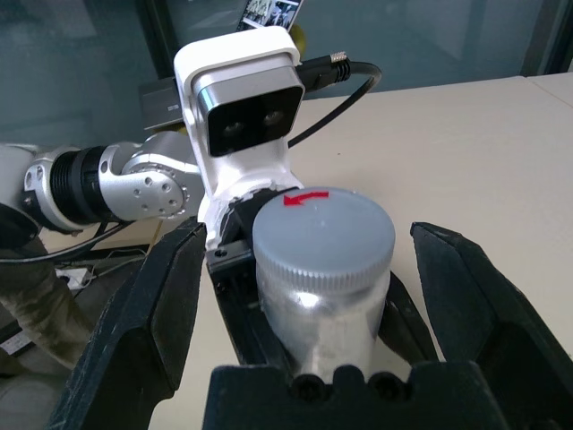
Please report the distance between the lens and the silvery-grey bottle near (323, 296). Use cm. 12 centimetres.
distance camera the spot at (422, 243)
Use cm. 12 centimetres.
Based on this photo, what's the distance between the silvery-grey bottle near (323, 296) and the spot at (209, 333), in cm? 22 centimetres.
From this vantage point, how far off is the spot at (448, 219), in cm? 38 centimetres.
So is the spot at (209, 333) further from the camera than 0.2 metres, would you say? Yes.
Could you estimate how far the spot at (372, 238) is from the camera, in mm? 123 millimetres.
